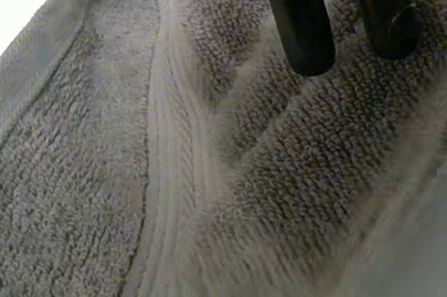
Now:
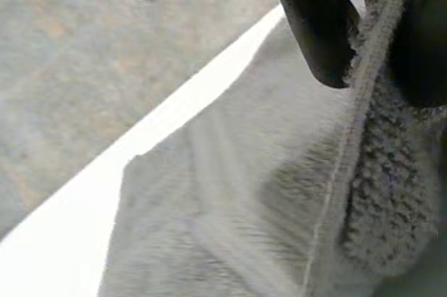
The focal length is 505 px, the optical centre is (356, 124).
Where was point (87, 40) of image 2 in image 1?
out of view
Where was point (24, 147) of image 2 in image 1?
out of view
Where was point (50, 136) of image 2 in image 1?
out of view
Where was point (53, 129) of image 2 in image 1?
out of view
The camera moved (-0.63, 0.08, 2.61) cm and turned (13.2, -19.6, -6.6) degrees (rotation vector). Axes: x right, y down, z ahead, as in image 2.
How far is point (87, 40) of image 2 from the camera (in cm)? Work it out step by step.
In image 1: out of view, so can't triangulate
Estimated depth ≈ 59.3 cm
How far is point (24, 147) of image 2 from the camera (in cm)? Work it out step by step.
In image 1: out of view, so can't triangulate
Estimated depth ≈ 59.8 cm
